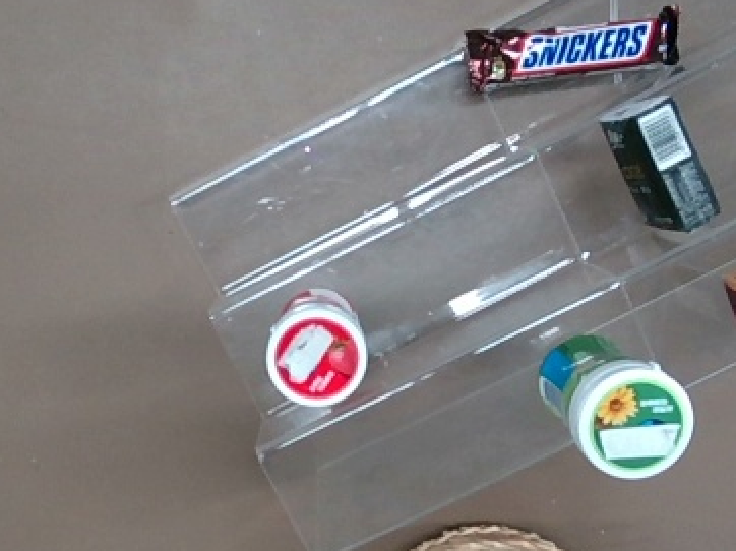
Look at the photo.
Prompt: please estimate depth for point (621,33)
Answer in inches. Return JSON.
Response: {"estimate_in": 20.5}

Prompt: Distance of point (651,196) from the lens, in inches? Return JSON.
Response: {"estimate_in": 18.3}

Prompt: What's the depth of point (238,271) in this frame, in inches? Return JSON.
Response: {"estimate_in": 22.5}

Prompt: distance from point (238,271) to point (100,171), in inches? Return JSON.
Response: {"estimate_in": 4.7}

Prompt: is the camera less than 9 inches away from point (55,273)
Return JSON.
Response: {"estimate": false}

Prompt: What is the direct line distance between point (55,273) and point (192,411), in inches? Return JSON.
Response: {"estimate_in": 5.5}

